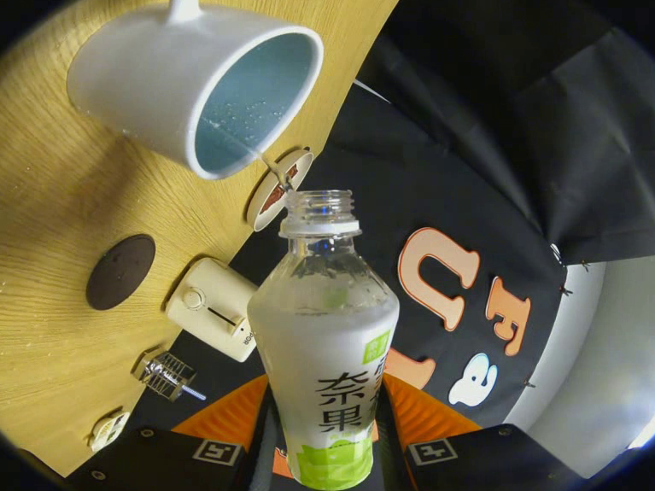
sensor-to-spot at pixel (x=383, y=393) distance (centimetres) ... 10.9
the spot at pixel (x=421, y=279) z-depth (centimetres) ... 79.6
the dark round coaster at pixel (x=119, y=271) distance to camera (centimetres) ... 21.7
